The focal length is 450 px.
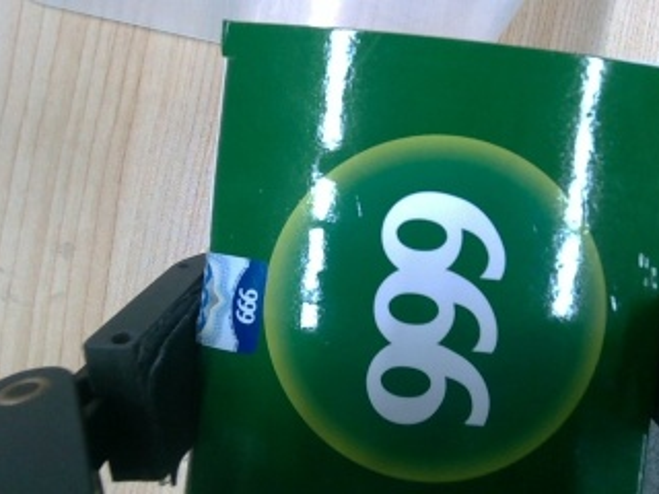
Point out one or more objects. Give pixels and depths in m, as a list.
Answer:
- box (435, 278): 0.069 m

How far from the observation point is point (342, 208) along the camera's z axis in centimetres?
7.1

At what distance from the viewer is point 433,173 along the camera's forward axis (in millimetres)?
69

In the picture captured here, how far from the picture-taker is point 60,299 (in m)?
0.159

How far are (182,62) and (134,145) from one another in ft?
0.104

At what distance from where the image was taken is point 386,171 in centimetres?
7.0

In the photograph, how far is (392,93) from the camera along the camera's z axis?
6.9 cm

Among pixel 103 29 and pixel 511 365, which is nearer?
pixel 511 365

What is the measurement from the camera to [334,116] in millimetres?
70

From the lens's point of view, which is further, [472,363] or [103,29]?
[103,29]

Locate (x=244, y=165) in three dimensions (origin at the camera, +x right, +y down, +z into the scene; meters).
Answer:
(-0.013, -0.013, 0.073)

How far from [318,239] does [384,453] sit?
0.118ft

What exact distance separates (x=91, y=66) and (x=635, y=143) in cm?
16.2

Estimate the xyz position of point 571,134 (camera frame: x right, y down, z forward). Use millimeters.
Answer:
(38, -18, 67)

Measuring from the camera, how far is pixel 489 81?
0.222ft

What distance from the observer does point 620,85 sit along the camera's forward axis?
0.066 metres

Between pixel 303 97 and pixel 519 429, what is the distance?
63 mm
